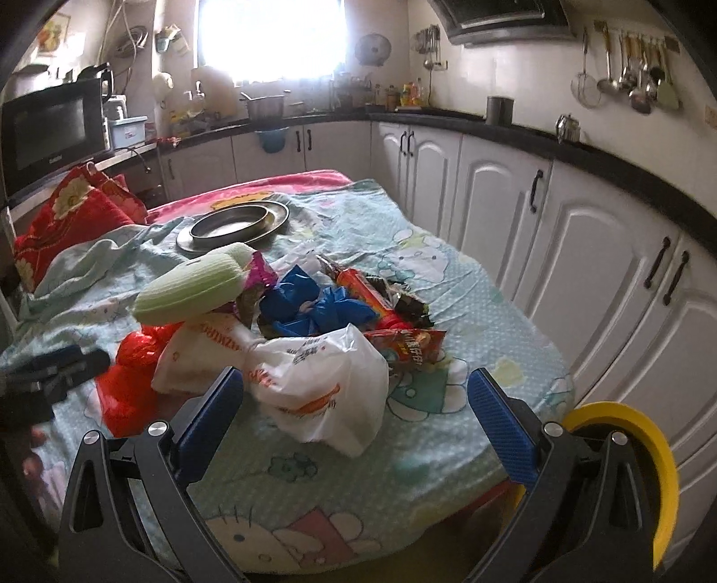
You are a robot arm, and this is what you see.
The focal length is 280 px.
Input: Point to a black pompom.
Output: I don't see any black pompom in this image.
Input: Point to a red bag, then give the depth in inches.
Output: (130,381), 6 inches
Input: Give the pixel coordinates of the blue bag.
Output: (309,305)
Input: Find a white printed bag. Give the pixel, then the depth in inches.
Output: (323,381), 5 inches
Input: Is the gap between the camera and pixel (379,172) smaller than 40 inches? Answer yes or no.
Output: no
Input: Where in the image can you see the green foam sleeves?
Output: (193,287)
